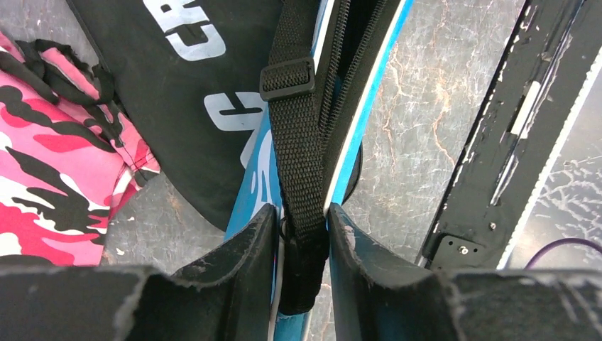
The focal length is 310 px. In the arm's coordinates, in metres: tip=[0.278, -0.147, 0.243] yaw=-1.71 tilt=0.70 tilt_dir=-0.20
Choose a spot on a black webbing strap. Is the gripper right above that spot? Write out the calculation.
Black webbing strap: at (287, 84)
Spot straight below the gripper: (301, 209)
Gap right in the picture ≈ -0.006 m
Gap up in the picture ≈ 0.057 m
Picture right, in the arm's axes = (cos(yaw), sin(yaw)) = (cos(-1.71), sin(-1.71)) = (-0.139, -0.990)
Picture up, in the arm's axes = (-sin(yaw), cos(yaw)) = (0.990, -0.139)
Move = gap right * picture right + gap up * picture up = -0.006 * (-0.139, -0.990) + 0.057 * (0.990, -0.139) = (0.057, -0.002) m
Goal = tip + move = (0.278, -0.147) + (0.057, -0.002) = (0.335, -0.149) m
Length of the move = sqrt(0.057^2 + (-0.002)^2) = 0.057 m
Lined up (within 0.02 m)? 0.057 >= 0.02, so no
